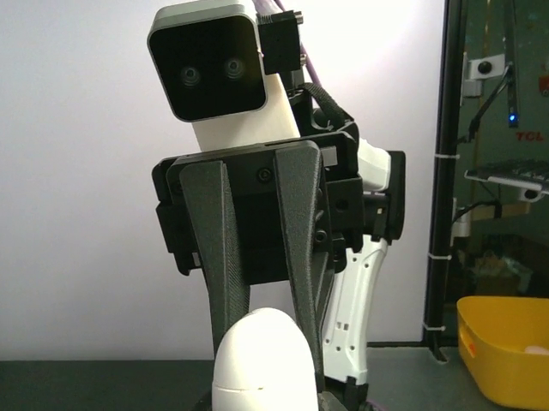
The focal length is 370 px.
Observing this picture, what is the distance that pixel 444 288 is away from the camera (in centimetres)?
78.4

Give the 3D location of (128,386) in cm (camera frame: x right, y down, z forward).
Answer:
(-27.8, 34.5, 69.8)

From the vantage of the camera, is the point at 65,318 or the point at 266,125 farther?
the point at 65,318

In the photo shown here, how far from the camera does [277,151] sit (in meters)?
0.159

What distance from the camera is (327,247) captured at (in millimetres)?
173

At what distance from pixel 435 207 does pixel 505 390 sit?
13.35 inches

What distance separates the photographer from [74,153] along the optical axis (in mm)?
747

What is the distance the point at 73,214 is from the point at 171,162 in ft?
2.286

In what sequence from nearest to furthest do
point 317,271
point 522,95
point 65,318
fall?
point 317,271, point 65,318, point 522,95

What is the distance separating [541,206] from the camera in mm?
2648

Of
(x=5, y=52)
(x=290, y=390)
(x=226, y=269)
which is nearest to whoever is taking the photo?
(x=290, y=390)

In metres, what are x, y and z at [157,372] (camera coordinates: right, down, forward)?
(-0.235, 0.335, 0.740)

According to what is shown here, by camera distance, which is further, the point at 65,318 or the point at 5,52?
the point at 65,318

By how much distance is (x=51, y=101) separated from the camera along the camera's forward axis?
28.56 inches

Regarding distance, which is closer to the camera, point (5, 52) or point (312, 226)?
point (312, 226)

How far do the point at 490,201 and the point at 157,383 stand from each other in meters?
0.755

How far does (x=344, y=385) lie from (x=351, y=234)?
13.53 inches

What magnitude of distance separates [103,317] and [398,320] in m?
0.650

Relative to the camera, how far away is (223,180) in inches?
6.14

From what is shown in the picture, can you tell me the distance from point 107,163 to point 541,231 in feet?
9.851

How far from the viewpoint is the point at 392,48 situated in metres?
0.708

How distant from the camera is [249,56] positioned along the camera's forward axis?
0.503 feet

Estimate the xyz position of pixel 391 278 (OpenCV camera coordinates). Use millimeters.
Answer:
(251, 157, 802)
